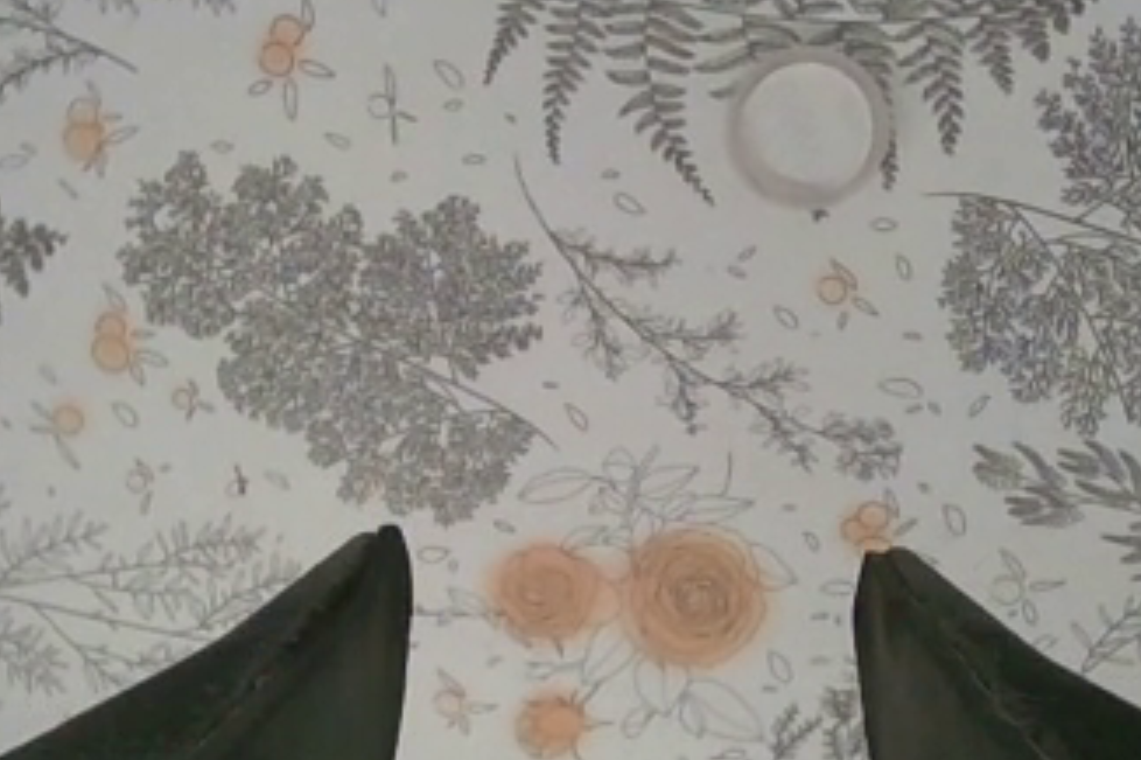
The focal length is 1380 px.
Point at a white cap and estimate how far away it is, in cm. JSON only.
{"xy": [806, 124], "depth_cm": 36.1}
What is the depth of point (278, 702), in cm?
9.6
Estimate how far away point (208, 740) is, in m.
0.088
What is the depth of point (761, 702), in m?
0.385
